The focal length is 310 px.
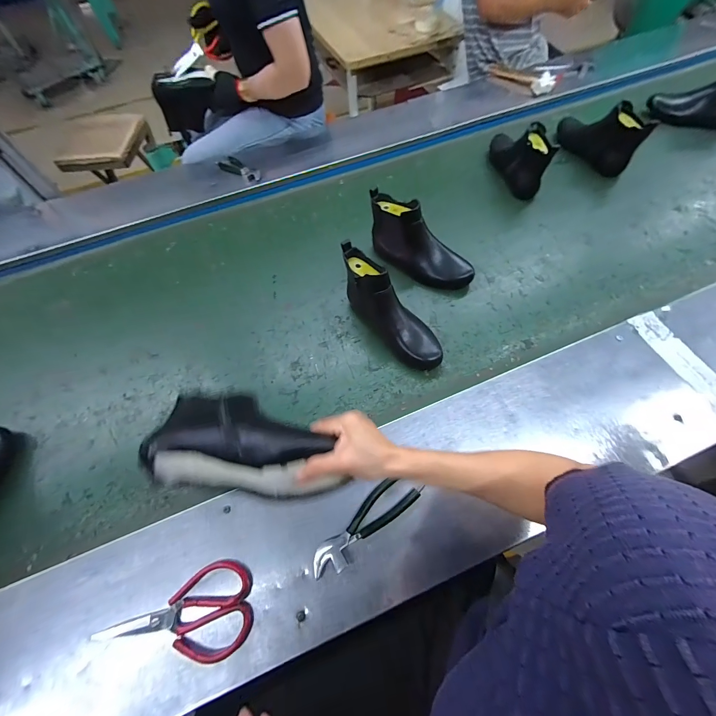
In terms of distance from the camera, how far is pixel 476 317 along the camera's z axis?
658 millimetres

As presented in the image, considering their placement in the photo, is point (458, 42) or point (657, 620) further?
point (458, 42)

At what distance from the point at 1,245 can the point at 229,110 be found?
2.555 feet

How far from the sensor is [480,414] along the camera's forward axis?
1.724ft

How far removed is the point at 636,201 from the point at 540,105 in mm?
474

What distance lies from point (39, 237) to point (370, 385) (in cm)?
110.0

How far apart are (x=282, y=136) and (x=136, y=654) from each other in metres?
1.26

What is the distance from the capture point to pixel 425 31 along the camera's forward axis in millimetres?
1366

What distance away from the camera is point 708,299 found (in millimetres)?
582

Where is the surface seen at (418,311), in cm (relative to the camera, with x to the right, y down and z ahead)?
(13.2, -10.1, 67.4)

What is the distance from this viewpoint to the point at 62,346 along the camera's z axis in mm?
692

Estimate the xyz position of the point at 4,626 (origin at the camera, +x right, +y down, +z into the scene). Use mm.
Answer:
(-492, 374, 431)

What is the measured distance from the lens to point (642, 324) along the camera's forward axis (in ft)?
1.92

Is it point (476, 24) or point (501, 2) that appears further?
point (476, 24)

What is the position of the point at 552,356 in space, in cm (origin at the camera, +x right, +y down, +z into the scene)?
(35.2, -0.3, 56.1)

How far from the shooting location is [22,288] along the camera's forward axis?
792mm

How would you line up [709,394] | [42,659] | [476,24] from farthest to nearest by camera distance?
[476,24] → [709,394] → [42,659]

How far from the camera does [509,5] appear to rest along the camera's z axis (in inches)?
38.97

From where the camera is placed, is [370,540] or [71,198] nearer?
[370,540]

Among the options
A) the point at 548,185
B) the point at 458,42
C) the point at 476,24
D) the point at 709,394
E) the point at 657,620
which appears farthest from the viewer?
the point at 458,42

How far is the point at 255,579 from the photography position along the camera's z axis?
440 millimetres

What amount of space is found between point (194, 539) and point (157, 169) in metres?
1.23

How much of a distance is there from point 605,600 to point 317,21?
2269mm
